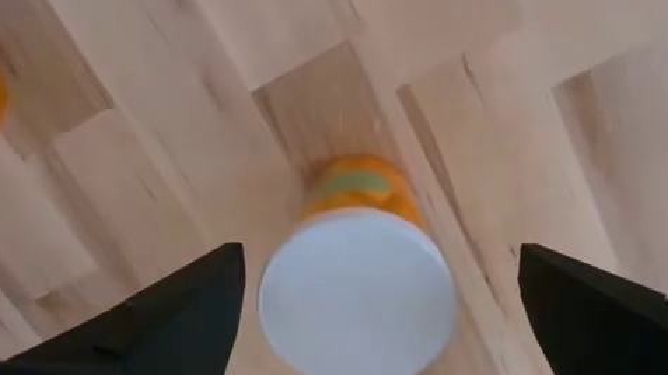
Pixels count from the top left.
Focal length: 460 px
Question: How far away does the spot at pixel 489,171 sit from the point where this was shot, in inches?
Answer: About 6.2 in

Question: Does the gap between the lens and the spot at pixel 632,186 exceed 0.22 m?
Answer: No

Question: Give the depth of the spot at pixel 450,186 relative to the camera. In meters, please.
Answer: About 0.159 m

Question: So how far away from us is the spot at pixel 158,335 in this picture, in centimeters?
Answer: About 6.7 cm

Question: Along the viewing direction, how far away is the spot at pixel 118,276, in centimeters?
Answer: About 18.0 cm

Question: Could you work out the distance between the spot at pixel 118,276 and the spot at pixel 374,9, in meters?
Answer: About 0.138 m

